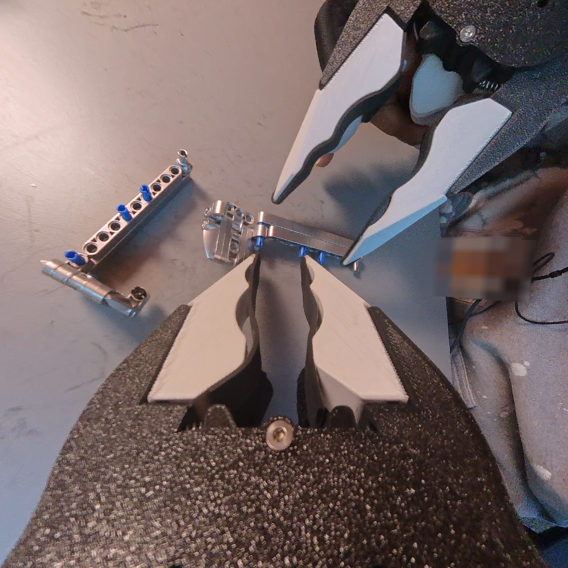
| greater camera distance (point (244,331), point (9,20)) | Point (9,20). |
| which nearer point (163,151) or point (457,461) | Point (457,461). |
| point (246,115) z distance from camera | 18.9 cm. |
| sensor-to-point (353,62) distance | 12.2 cm. |
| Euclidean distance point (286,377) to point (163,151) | 17.2 cm. |
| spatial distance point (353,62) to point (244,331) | 14.4 cm. |
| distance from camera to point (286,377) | 15.6 cm. |
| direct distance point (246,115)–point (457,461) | 23.1 cm. |
